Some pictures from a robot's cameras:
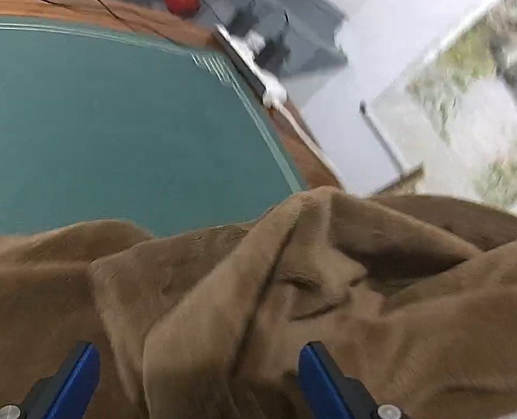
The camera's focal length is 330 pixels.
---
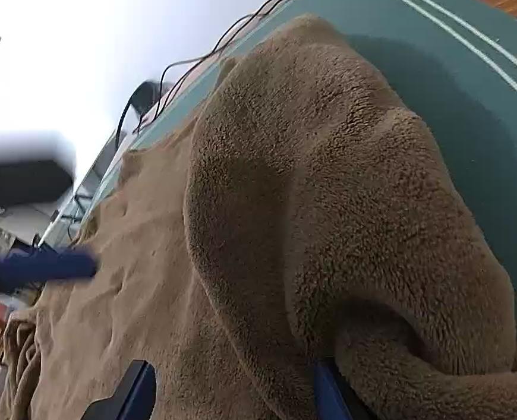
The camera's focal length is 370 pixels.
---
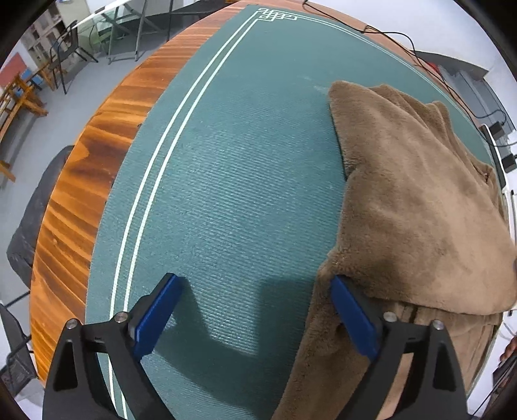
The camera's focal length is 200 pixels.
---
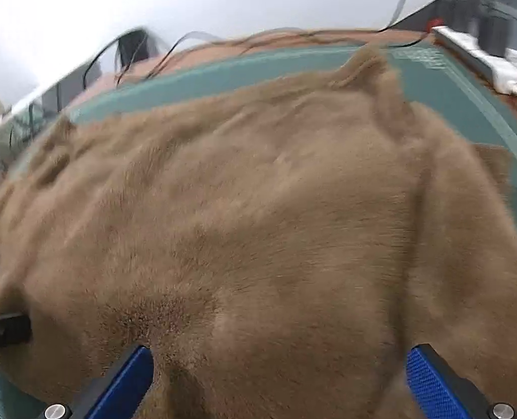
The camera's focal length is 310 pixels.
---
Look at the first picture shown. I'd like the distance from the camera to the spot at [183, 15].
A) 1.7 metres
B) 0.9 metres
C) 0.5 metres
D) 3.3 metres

A)

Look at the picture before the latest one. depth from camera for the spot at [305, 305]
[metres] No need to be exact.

0.1 metres.

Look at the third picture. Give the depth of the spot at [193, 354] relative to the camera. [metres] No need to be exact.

0.1 metres.

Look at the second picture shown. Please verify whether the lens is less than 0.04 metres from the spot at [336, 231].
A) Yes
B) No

B)

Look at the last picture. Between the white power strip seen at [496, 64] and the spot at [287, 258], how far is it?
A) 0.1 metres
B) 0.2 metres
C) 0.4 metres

C)

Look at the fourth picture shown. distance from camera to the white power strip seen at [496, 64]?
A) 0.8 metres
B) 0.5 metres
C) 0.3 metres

C)

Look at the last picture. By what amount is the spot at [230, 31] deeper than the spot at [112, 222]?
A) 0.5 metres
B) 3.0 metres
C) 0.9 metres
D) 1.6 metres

D)

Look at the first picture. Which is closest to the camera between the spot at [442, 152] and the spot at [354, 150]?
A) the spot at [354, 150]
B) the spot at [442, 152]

B)

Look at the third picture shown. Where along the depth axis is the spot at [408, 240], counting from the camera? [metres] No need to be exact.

0.1 metres.

